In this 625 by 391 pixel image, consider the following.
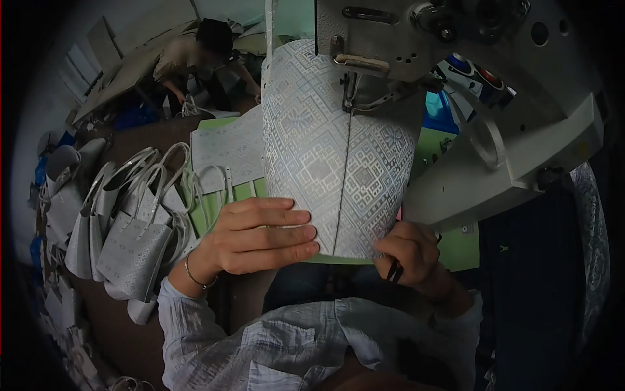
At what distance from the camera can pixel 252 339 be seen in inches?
8.46

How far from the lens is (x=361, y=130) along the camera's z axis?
0.20 m

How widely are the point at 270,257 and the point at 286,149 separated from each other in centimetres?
11.1

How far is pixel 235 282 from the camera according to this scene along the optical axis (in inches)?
50.98

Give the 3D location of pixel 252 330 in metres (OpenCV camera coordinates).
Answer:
(-0.096, 0.200, 0.235)

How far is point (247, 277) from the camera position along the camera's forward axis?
135.4cm

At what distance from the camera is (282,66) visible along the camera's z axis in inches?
8.78

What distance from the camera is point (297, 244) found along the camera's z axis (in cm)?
18.1

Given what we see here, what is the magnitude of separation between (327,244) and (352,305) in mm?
240

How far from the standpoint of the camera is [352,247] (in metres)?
0.19

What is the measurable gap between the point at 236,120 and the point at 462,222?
990mm

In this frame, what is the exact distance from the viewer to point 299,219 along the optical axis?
7.38 inches

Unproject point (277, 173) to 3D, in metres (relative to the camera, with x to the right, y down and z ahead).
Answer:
(-0.043, -0.022, 0.211)

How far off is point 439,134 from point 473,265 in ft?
1.85

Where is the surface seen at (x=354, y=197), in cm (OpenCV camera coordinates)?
(3.6, 0.2, 19.3)

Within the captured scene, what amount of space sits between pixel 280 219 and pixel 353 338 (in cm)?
20.8

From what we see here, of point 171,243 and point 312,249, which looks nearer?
point 312,249

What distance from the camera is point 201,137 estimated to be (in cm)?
67.1

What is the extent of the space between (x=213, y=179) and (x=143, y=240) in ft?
1.15
